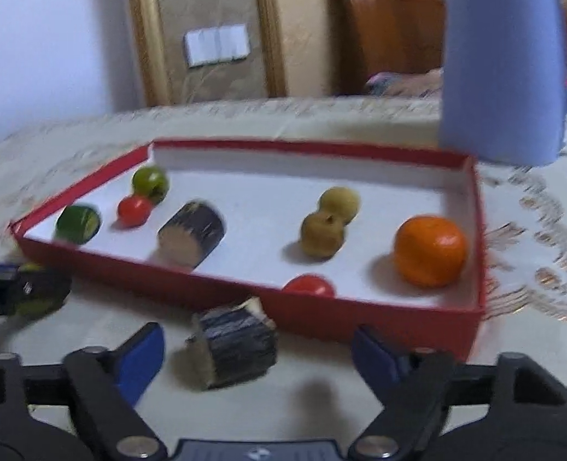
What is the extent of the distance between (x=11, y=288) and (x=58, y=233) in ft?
0.466

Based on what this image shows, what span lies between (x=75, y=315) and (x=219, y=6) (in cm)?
100.5

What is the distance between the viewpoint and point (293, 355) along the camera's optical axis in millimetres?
190

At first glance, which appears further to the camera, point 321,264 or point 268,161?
point 268,161

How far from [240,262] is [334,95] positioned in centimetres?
115.8

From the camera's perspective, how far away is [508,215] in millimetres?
288

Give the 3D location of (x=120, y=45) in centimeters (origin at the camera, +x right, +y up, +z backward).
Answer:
(-44.1, 51.1, -97.2)

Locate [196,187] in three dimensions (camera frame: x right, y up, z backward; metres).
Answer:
(-0.081, 0.040, -0.373)

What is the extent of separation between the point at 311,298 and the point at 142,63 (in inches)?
37.94

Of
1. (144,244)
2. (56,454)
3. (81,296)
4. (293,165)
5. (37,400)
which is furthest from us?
(293,165)

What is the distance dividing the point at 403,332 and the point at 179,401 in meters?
0.106

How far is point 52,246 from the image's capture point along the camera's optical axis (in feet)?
0.806

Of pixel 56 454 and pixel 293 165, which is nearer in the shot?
pixel 56 454

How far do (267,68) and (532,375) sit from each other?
45.90 inches

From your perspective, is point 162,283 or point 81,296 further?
point 81,296

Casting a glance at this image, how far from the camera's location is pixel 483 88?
0.366 meters

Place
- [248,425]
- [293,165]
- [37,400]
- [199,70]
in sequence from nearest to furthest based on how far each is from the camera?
[37,400] → [248,425] → [293,165] → [199,70]

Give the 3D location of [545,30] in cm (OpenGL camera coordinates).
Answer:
(27.1, 20.1, -31.4)

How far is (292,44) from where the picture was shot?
1.163 m

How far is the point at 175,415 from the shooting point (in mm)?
162

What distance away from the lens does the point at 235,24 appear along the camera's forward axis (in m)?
1.024

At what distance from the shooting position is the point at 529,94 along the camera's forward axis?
0.343 m

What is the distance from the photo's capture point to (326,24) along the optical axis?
3.921ft
